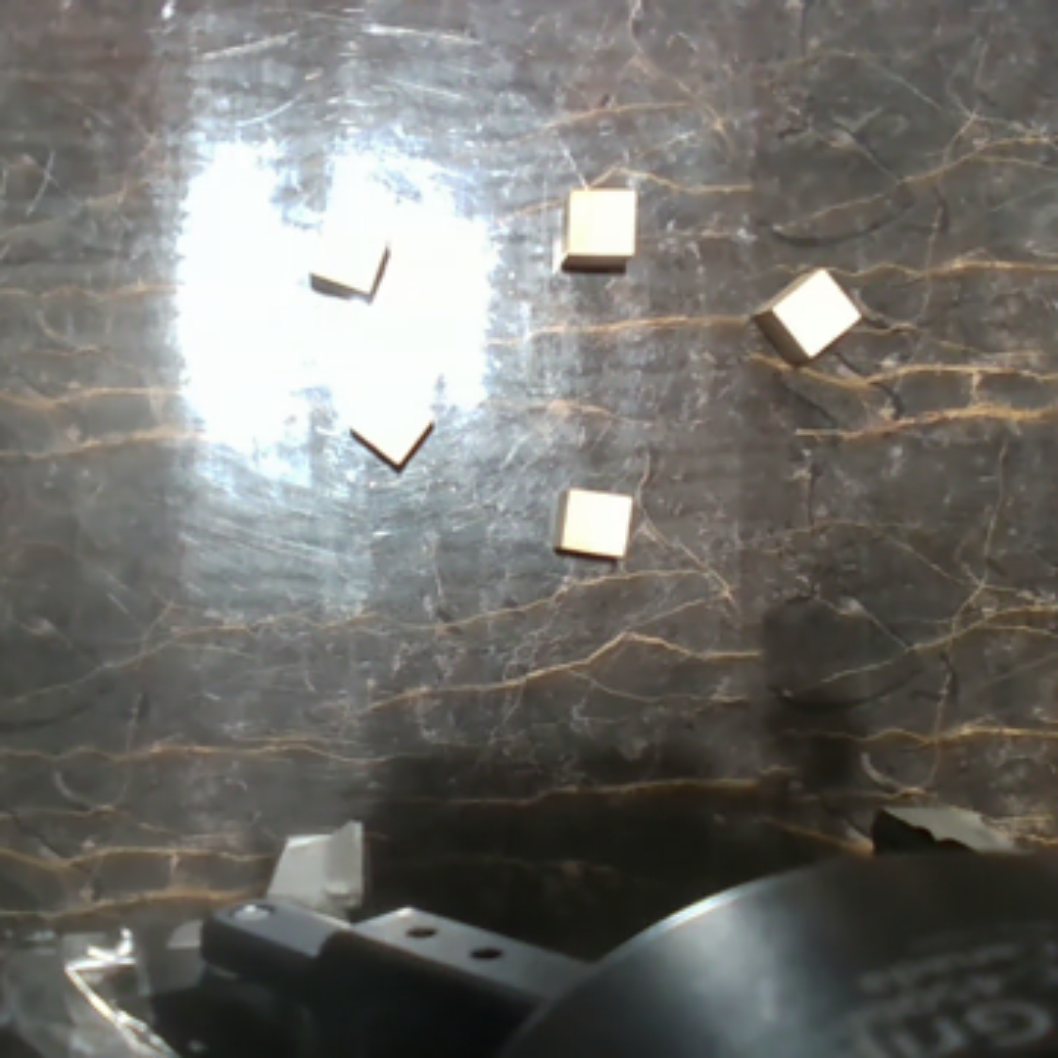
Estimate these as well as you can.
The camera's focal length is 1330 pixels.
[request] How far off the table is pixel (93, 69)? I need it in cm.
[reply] 0.0 centimeters.
